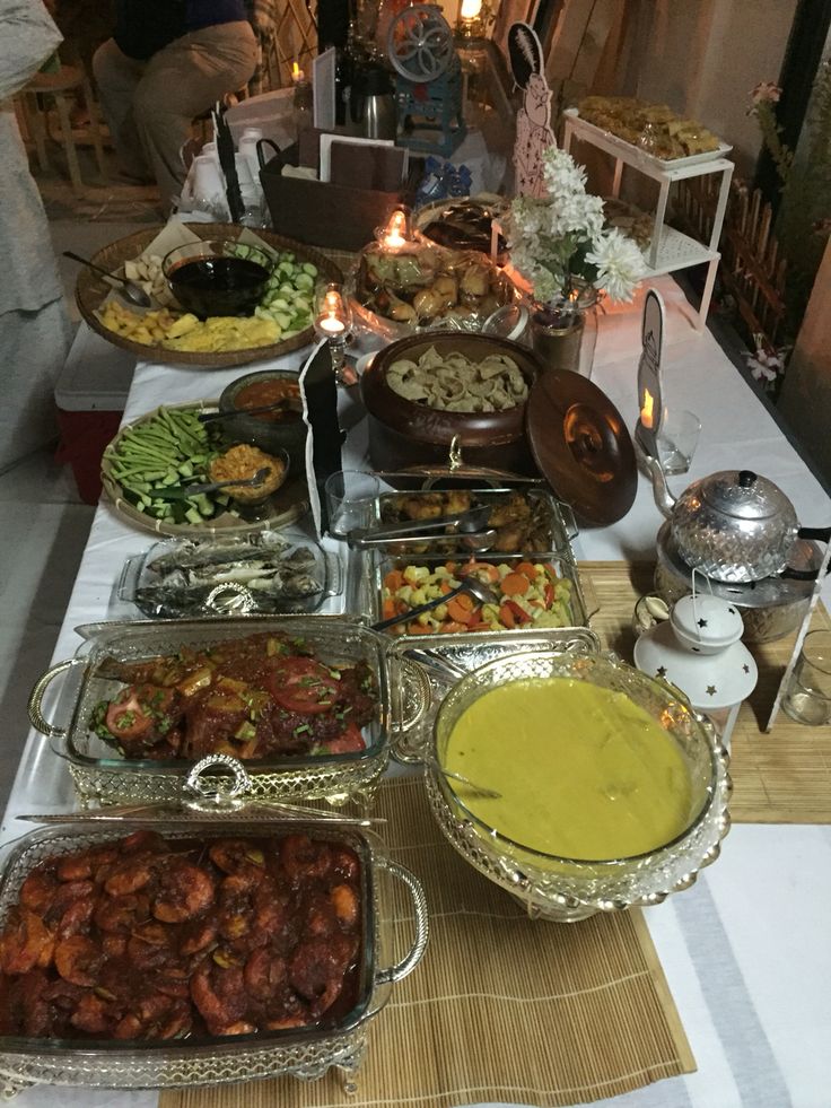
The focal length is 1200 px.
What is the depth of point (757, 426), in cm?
174.1
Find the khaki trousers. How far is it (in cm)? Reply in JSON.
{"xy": [169, 96], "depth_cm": 358.4}
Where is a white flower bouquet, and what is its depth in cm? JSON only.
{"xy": [569, 243], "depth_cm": 160.3}
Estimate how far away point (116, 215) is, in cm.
401.7
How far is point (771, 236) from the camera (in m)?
2.17
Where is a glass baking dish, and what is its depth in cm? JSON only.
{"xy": [172, 775], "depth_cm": 112.7}
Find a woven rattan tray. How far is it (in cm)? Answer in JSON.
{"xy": [142, 240], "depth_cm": 205.1}
